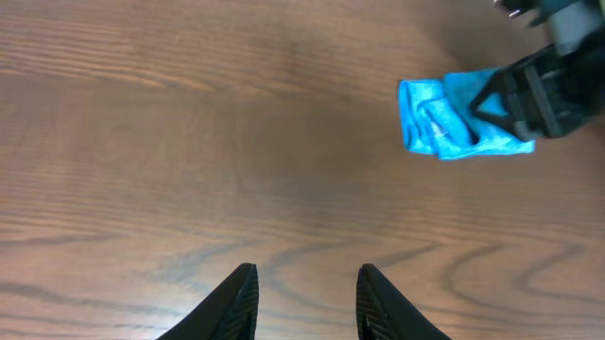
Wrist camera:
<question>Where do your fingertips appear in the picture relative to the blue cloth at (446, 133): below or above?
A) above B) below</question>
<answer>B</answer>
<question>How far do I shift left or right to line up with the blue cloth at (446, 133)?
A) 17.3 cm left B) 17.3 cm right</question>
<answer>B</answer>
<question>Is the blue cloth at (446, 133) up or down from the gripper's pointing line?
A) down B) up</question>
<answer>A</answer>
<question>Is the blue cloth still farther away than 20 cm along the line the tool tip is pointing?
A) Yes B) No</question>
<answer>A</answer>
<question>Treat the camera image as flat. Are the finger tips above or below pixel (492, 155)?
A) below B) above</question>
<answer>A</answer>
